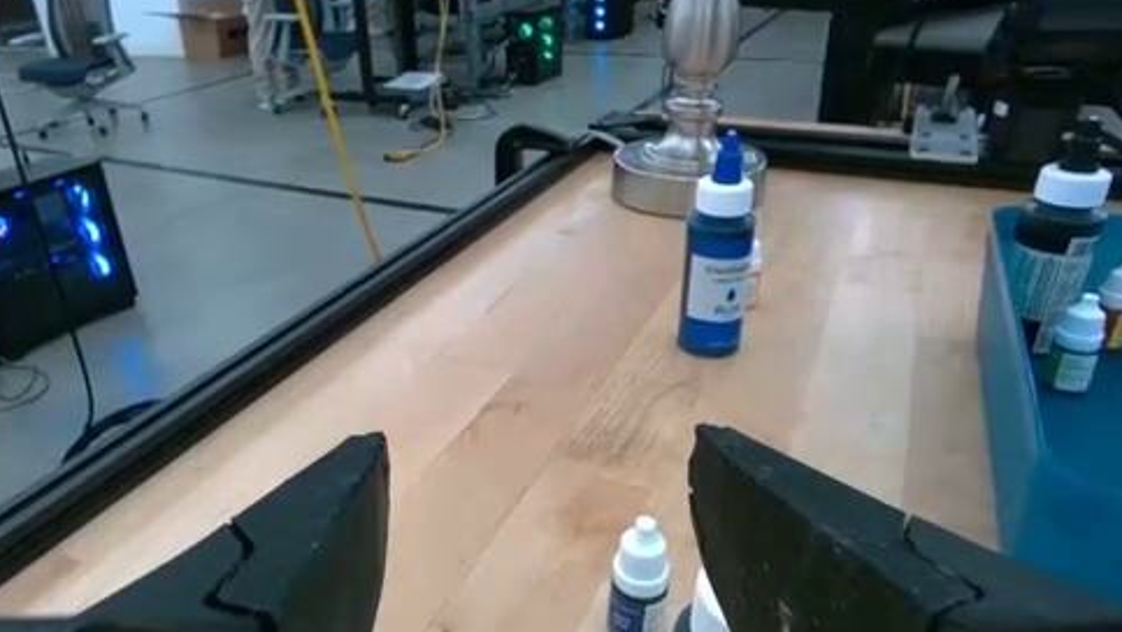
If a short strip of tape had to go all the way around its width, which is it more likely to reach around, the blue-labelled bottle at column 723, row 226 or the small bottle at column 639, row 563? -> the small bottle
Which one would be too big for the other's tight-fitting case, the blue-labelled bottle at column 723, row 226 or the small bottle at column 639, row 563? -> the blue-labelled bottle
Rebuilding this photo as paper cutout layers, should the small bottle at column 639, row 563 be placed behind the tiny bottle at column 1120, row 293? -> no
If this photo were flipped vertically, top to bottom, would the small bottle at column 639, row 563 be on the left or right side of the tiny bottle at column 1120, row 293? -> left
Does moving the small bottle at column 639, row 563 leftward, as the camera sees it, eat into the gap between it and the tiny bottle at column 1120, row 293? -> no
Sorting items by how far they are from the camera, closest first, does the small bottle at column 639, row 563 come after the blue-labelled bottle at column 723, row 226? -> no
